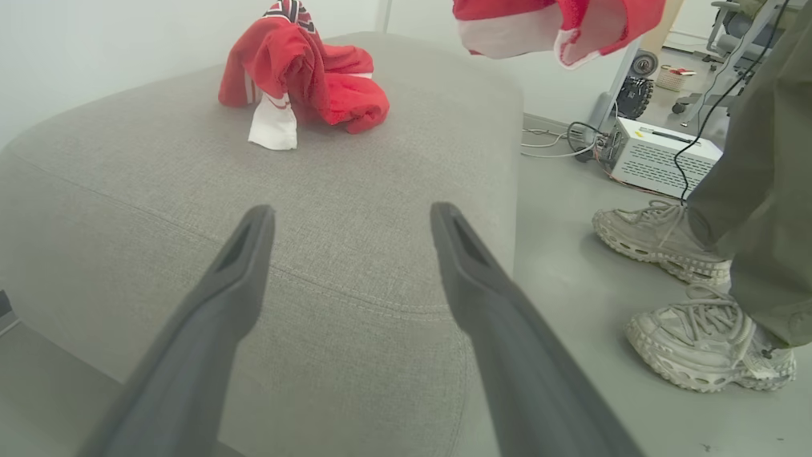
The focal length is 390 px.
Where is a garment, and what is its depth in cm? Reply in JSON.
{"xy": [311, 71], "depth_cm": 37.2}
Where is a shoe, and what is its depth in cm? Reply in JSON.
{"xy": [702, 344], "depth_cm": 59.4}
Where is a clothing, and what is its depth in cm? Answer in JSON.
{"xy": [781, 196], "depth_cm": 49.8}
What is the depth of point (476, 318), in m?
0.08
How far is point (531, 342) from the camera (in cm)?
6.6
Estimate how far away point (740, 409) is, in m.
0.58
